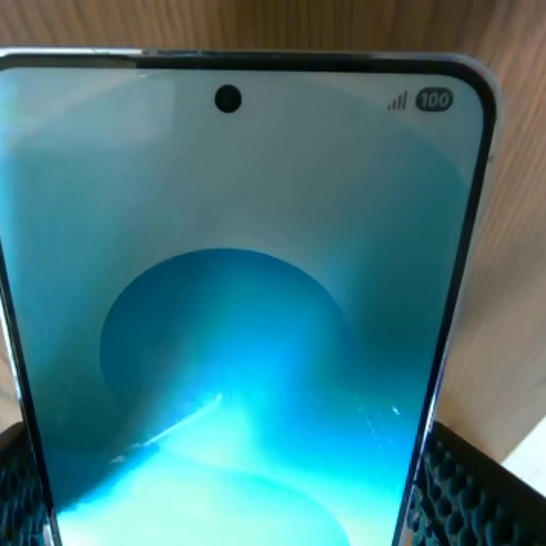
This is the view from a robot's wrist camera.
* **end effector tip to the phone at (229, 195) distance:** 5.1 centimetres
